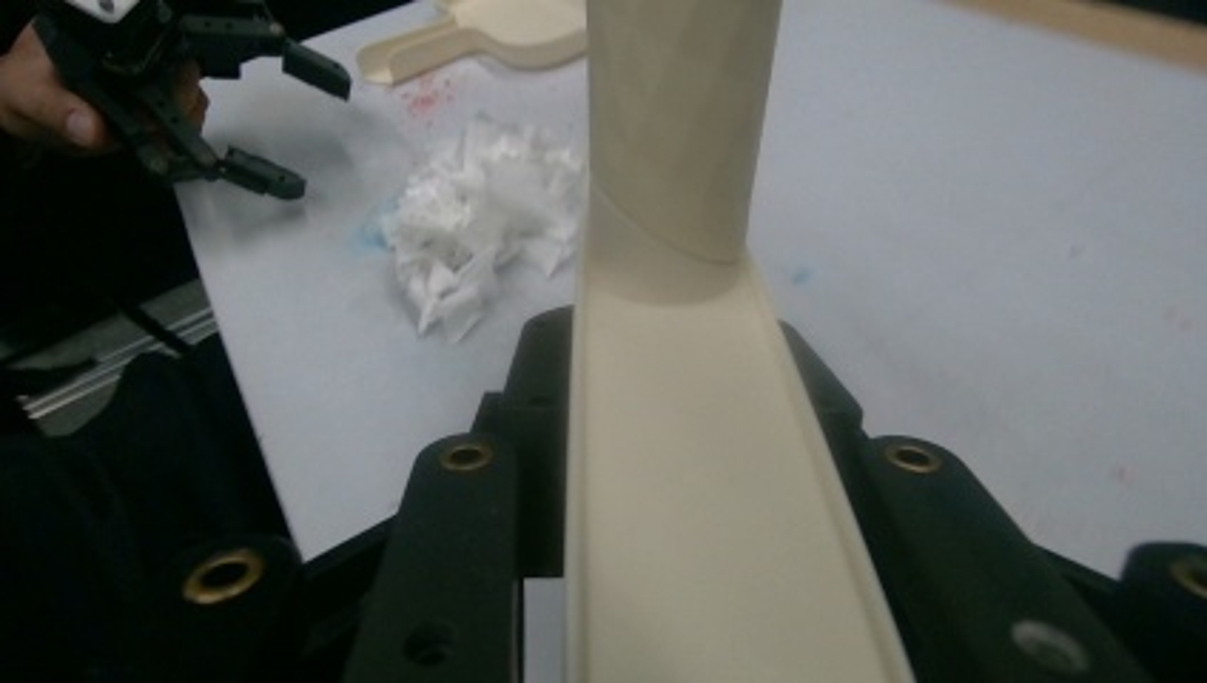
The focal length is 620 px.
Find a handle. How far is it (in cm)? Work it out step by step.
Position in the image: (391, 61)
Opposite edges: (363, 70), (470, 33)
Apparent size = √((470 - 363)² + (70 - 33)²) = 113 px
Real size ≈ 8.3 cm
Distance from the camera = focal length × real size / apparent size = 620 × 8.3 / 113 = 45.5 cm
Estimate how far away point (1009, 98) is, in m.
0.341
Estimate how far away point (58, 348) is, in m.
1.321
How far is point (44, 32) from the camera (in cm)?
29.3
